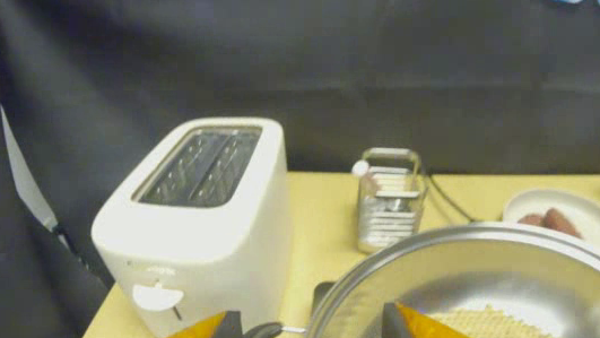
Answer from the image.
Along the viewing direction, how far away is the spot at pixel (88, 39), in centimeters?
45.8
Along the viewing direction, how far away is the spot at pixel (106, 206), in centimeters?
22.7
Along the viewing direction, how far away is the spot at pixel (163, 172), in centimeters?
27.5
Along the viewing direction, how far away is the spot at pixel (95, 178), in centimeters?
62.1
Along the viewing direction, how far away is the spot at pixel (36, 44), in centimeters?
45.0
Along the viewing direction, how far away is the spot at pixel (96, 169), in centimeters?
60.7
